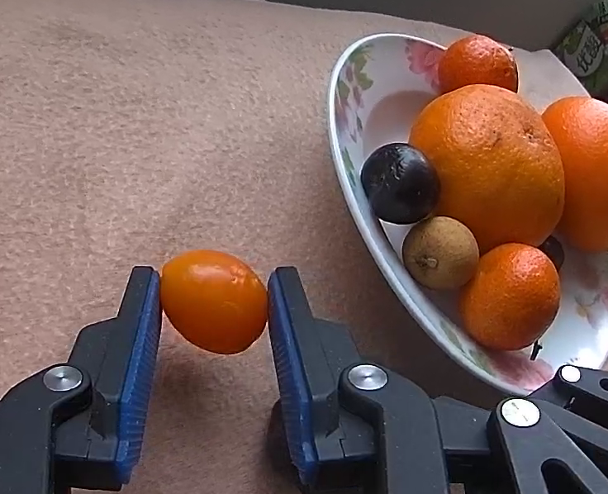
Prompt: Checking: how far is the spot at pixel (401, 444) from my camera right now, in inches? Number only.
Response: 3

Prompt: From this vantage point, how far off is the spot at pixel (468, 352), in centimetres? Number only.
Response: 16

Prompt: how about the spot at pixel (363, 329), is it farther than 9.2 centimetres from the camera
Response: yes

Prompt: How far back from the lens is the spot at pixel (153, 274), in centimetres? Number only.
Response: 11

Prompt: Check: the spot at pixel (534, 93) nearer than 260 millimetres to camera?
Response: no

